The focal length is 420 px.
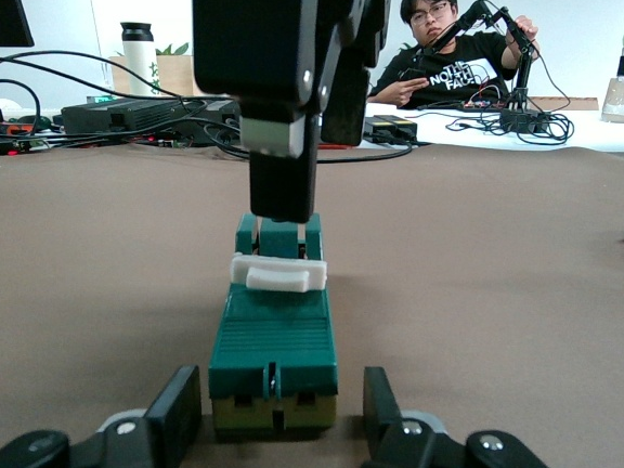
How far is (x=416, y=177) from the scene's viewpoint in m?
0.493

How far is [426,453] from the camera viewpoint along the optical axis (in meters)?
0.102

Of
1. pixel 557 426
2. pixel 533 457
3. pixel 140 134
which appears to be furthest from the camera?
pixel 140 134

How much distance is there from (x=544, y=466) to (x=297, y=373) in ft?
0.242

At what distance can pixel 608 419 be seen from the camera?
15.2 centimetres

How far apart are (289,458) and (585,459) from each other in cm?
9.9

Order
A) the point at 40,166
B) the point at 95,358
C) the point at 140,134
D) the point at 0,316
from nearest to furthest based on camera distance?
the point at 95,358 < the point at 0,316 < the point at 40,166 < the point at 140,134

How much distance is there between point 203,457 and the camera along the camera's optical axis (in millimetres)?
139

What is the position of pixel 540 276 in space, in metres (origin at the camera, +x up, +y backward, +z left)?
(-0.027, -0.260, -0.143)

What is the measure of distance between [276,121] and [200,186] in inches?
13.44

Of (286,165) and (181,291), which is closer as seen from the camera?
(286,165)

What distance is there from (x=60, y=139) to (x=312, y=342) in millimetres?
661

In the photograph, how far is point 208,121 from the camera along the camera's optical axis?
0.609m

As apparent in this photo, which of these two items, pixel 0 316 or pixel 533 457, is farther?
pixel 0 316

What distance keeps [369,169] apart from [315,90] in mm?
406

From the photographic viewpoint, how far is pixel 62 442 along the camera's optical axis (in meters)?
0.104

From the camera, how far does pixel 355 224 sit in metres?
0.346

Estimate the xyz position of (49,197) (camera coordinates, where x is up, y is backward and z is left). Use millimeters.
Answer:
(36, -417, 261)

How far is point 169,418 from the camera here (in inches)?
4.76

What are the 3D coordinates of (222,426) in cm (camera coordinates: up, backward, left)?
(-6.8, -14.6, 3.1)

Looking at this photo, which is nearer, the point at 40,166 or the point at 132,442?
the point at 132,442

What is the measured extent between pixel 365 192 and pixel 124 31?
2.827ft

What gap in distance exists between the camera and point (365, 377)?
0.144 meters
